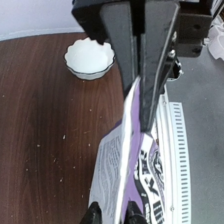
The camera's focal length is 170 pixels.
finger-to-purple bag located at (133,133) gap: 0.050 metres
